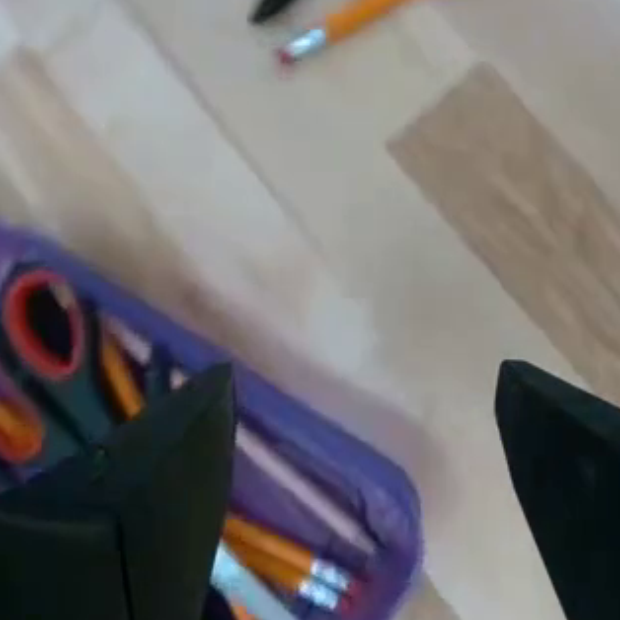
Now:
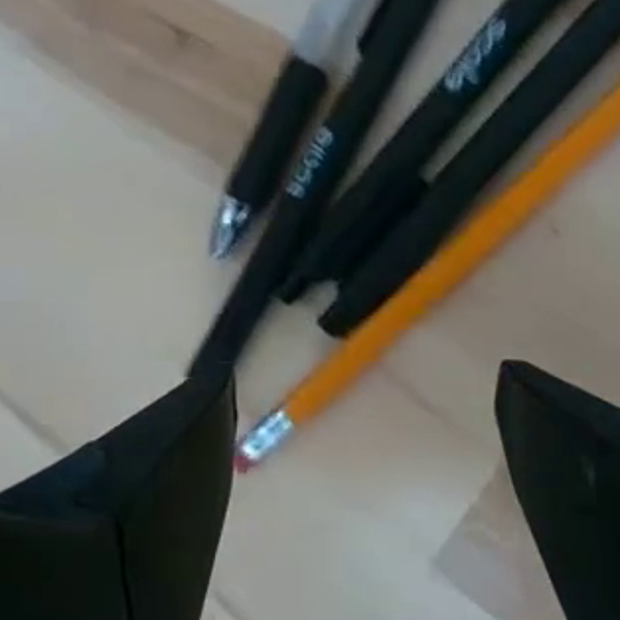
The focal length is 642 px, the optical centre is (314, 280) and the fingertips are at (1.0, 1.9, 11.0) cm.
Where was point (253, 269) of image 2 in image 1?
out of view
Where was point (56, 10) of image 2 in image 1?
out of view
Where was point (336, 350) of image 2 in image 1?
[362, 0]
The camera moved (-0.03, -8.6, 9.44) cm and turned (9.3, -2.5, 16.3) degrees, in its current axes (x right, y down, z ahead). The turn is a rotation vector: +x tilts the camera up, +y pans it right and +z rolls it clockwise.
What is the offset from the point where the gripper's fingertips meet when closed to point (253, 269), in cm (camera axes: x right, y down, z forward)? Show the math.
In image 1: out of view, so can't triangulate
Depth by eye ≈ 16.2 cm
Right of the camera = (x − centre x) × depth ÷ focal length = (253 − 314) × 16.2 ÷ 642 = -1.5 cm
Down from the camera = (y − centre y) × depth ÷ focal length = (269 − 280) × 16.2 ÷ 642 = -0.3 cm
From the fingertips = (right, down, depth) − fingertips = (-1.5, -0.3, 16.2) − (1.0, 1.9, 11.0) = (-2.5, -2.2, 5.2) cm
Between the fingers? no
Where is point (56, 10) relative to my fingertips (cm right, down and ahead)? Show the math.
In image 1: out of view, so can't triangulate
Depth by eye ≈ 19.6 cm
Right of the camera = (x − centre x) × depth ÷ focal length = (56 − 314) × 19.6 ÷ 642 = -7.9 cm
Down from the camera = (y − centre y) × depth ÷ focal length = (10 − 280) × 19.6 ÷ 642 = -8.2 cm
From the fingertips = (right, down, depth) − fingertips = (-7.9, -8.2, 19.6) − (1.0, 1.9, 11.0) = (-8.9, -10.1, 8.6) cm
Between the fingers? no
